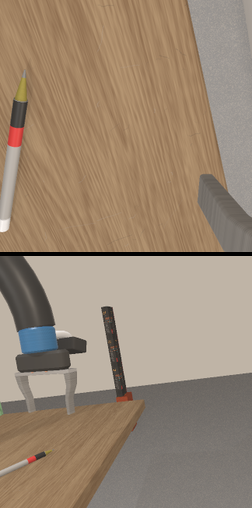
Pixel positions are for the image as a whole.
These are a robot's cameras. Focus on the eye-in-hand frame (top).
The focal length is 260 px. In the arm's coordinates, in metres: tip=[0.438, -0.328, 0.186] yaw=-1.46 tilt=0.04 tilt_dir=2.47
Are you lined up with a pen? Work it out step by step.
Pen: at (13, 155)
Spot straight below the gripper: (104, 118)
Offset right in the picture ≈ -0.070 m
Offset up in the picture ≈ -0.027 m
Picture right, in the arm's axes = (cos(yaw), sin(yaw)) = (cos(-1.46), sin(-1.46)) = (0.111, -0.994)
Picture up, in the arm's axes = (-sin(yaw), cos(yaw)) = (0.994, 0.111)
Move = offset right × picture right + offset up × picture up = -0.070 × (0.111, -0.994) + (-0.027) × (0.994, 0.111) = (-0.035, 0.067) m
Target = tip + move = (0.438, -0.328) + (-0.035, 0.067) = (0.403, -0.261) m
Length of the move = √((-0.035)² + 0.067²) = 0.076 m
Lined up (within 0.02 m)? 0.076 ≥ 0.02, so no
